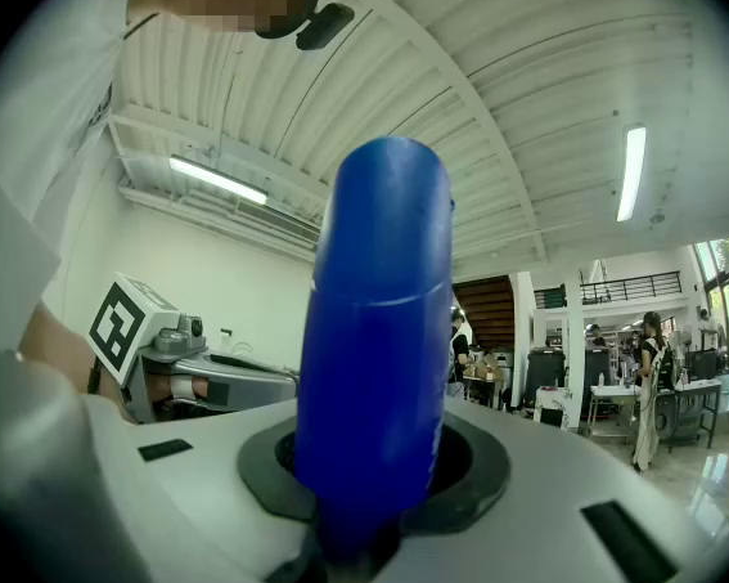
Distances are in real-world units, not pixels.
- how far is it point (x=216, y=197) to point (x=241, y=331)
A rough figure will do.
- ~199 cm.
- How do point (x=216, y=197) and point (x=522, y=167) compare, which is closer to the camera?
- Point (x=522, y=167).
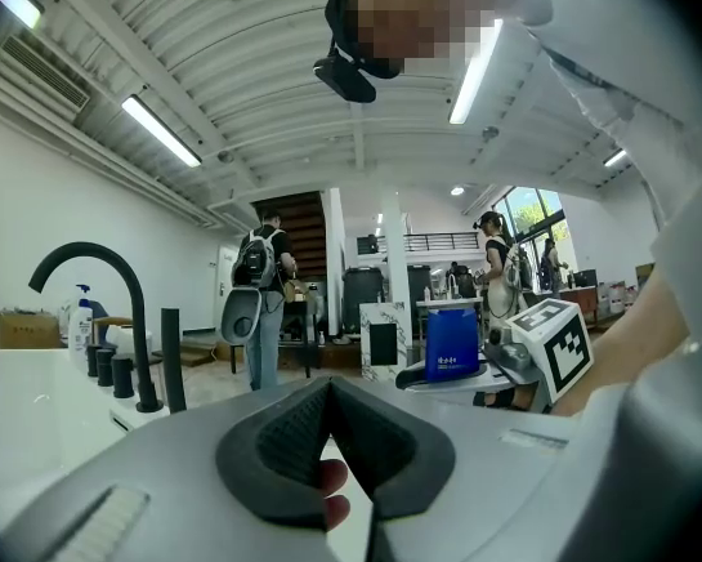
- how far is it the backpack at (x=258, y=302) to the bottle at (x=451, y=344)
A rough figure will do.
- ~136 cm.
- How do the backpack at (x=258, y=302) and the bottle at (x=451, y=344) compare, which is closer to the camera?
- The bottle.
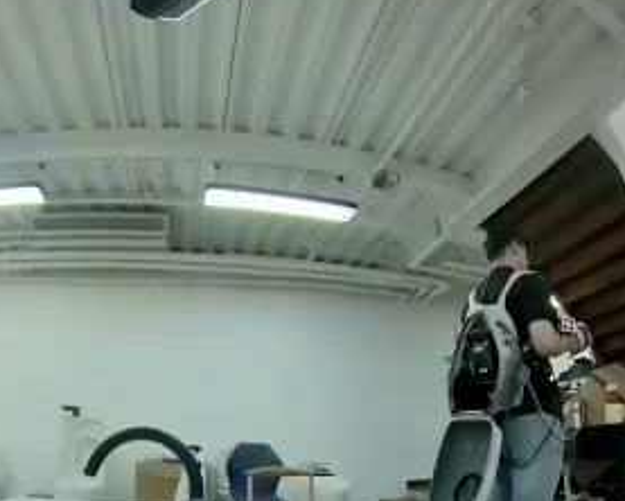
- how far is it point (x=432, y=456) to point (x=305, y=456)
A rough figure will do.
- ~153 cm.
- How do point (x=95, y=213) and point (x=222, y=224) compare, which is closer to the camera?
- Point (x=95, y=213).
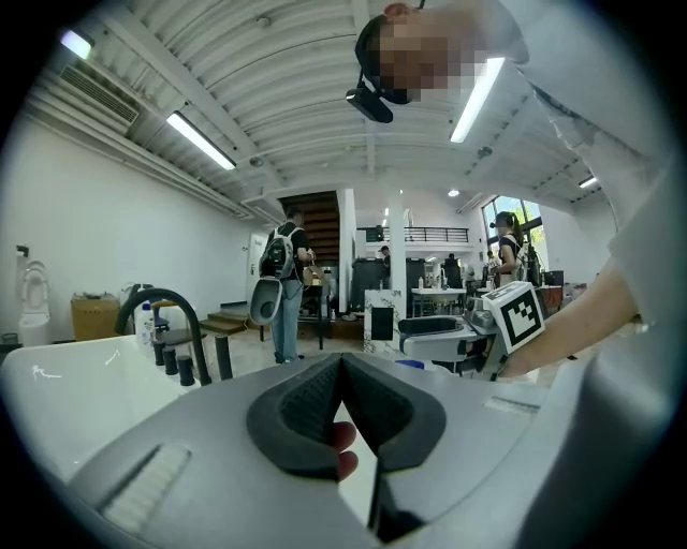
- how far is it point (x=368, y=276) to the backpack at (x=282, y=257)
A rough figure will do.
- ~158 cm.
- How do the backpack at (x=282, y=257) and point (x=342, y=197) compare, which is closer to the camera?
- The backpack at (x=282, y=257).
